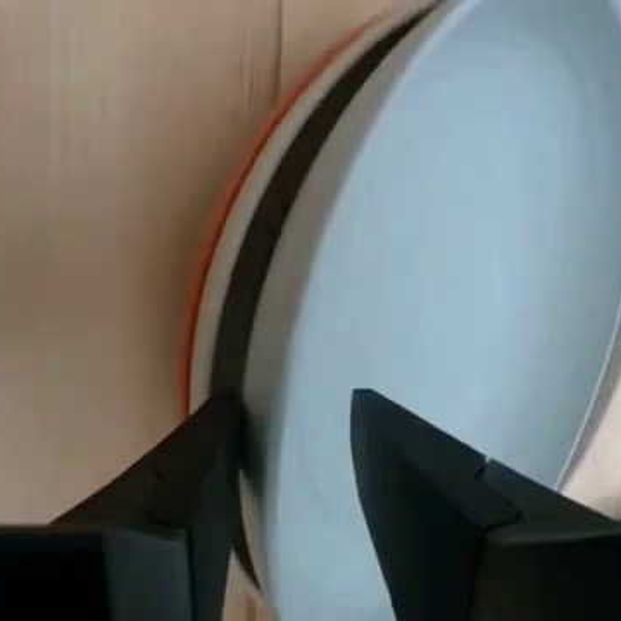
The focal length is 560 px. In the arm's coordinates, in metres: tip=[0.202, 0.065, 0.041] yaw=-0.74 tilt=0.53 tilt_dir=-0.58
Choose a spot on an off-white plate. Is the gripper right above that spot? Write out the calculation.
Off-white plate: at (461, 259)
Spot straight below the gripper: (179, 326)
Error right in the image ≈ 0.095 m
Error up in the image ≈ 0.014 m
Image right, in the arm's axes = (cos(yaw), sin(yaw)) = (cos(-0.74), sin(-0.74)) = (0.738, -0.674)
Image up, in the arm's axes = (-sin(yaw), cos(yaw)) = (0.674, 0.738)
Move = error right × image right + error up × image up = 0.095 × (0.738, -0.674) + 0.014 × (0.674, 0.738) = (0.080, -0.054) m
Goal = tip + move = (0.202, 0.065) + (0.080, -0.054) = (0.282, 0.011) m
Length of the move = √(0.080² + (-0.054)²) = 0.097 m
Lined up (within 0.02 m)? 0.097 ≥ 0.02, so no
